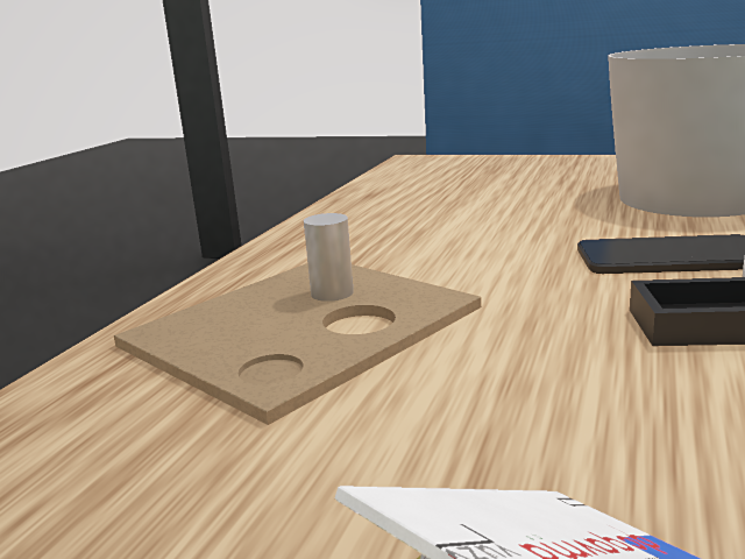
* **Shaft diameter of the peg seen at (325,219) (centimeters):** 3.2
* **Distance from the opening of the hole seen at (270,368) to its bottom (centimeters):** 0.4
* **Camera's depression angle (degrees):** 20
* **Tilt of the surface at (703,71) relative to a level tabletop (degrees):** 84
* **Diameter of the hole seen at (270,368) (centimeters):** 3.8
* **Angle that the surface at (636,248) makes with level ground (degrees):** 0
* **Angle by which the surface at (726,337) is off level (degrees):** 90
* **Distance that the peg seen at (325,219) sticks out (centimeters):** 5.7
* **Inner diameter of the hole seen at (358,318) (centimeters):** 5.0
